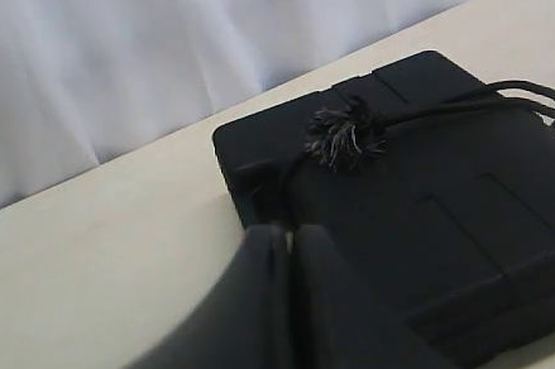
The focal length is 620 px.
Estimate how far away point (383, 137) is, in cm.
45.4
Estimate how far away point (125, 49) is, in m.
0.659
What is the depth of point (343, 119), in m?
0.434
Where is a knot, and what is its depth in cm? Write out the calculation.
Pixel: (345, 137)
Endpoints: (307, 151), (383, 122)
Size in the image = √((383 − 307)² + (151 − 122)²) = 81 px
True size ≈ 5.9 cm
Depth = focal length × true size / size in the image = 620 × 5.9 / 81 = 45.2 cm
